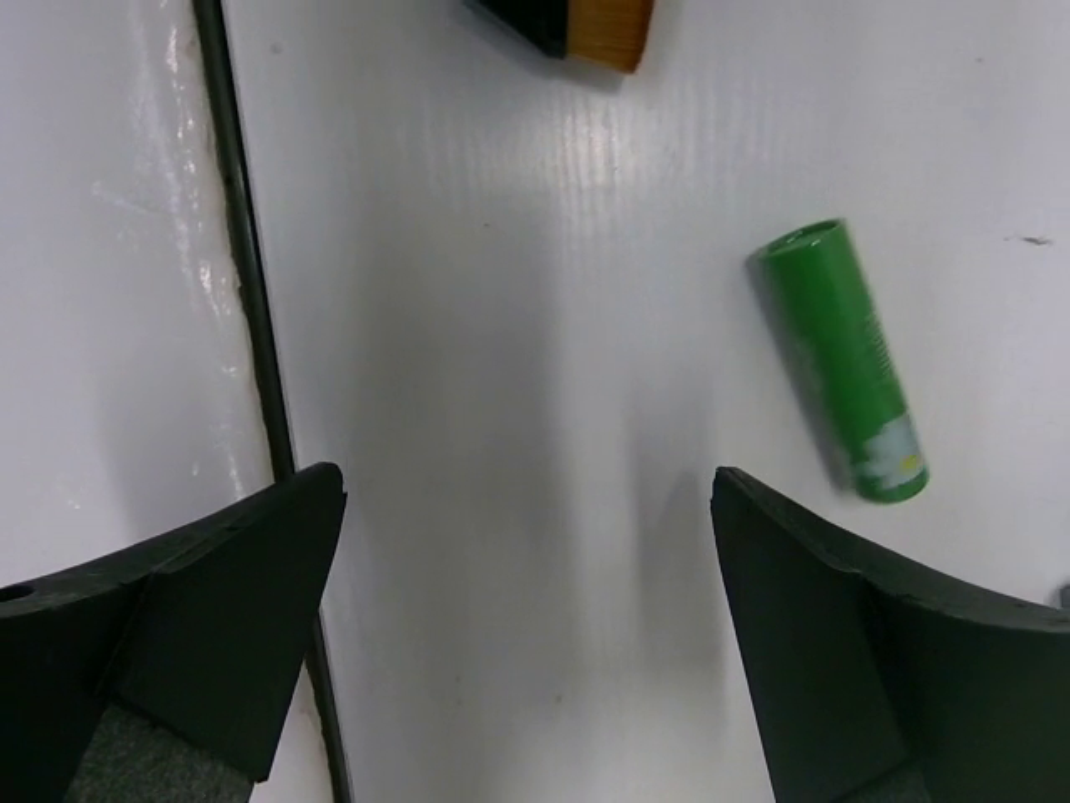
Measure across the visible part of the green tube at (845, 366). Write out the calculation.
True size ≈ 1.7 cm
Edges: (812, 379), (886, 351)
Apparent size = sqrt((886 - 812)^2 + (379 - 351)^2) = 79 px
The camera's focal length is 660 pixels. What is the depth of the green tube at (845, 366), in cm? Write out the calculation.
Depth = focal length * true size / apparent size = 660 * 1.7 / 79 = 14.2 cm
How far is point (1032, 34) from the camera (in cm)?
14.6
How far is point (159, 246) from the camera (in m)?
0.142
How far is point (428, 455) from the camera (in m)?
0.161
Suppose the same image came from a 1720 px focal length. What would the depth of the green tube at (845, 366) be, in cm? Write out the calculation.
Depth = focal length * true size / apparent size = 1720 * 1.7 / 79 = 37.0 cm
